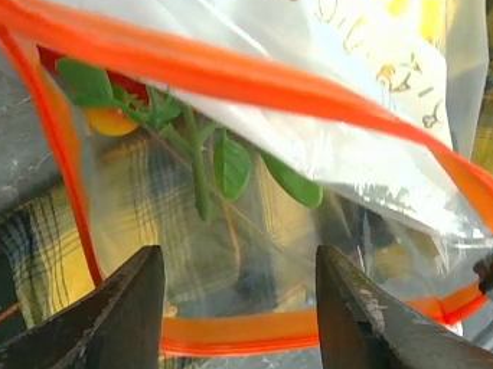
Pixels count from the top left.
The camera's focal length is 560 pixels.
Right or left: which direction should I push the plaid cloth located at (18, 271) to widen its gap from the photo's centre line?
Left
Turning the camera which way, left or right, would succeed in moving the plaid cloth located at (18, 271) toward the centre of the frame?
Left
